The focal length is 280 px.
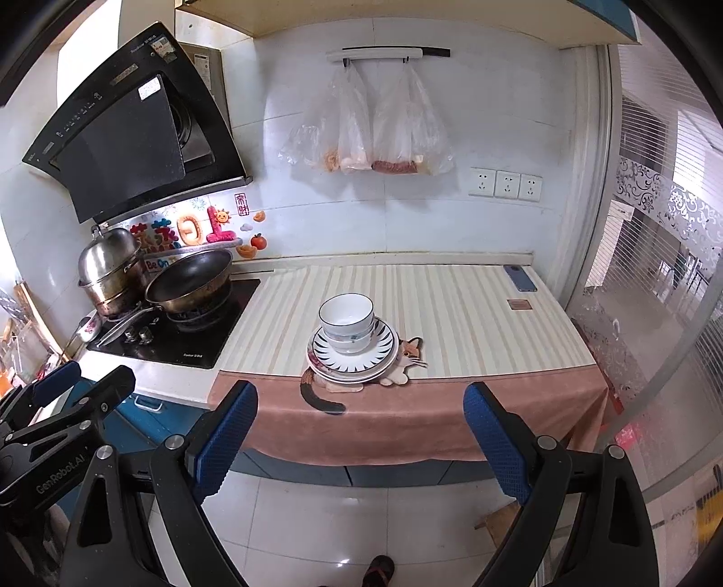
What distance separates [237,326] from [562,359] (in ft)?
2.854

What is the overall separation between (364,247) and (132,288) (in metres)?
0.835

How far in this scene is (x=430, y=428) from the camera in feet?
1.706

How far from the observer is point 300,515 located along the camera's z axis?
35.94 inches

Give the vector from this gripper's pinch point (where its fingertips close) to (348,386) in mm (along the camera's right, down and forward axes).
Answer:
(-25, 132, 429)

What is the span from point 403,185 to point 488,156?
0.281m

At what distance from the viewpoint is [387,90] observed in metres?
0.574

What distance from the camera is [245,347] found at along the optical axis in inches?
26.27

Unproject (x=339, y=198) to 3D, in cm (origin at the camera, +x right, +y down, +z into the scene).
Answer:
(-6.1, -32.6, 80.6)

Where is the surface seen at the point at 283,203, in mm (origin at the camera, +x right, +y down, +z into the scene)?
(-241, -321, 820)

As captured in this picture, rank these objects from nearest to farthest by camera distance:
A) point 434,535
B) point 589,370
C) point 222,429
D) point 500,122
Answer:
point 222,429 → point 589,370 → point 500,122 → point 434,535

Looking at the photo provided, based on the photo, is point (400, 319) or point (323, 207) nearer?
point (400, 319)

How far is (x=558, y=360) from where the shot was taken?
546 mm

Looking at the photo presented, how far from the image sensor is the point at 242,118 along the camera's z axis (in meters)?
0.636

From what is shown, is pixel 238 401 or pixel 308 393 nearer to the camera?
pixel 238 401

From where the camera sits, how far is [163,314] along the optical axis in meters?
0.799

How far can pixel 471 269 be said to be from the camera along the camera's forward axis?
0.876m

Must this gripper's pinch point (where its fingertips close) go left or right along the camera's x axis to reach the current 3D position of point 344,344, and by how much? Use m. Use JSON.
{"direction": "left", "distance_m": 0.032}

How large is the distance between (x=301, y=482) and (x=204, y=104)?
1.345m

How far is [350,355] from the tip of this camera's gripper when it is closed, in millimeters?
463

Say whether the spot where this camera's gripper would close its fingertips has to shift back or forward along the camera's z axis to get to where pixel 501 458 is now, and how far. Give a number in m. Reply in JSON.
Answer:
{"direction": "back", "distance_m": 0.056}

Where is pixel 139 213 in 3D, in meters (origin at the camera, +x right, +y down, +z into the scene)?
(-0.796, -0.331, 0.734)

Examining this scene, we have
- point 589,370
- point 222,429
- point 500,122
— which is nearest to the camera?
point 222,429

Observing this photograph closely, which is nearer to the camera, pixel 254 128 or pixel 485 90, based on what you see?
pixel 485 90

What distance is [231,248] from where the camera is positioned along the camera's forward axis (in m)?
0.929

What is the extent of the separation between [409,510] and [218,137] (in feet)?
4.780

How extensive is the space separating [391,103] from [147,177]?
0.681m
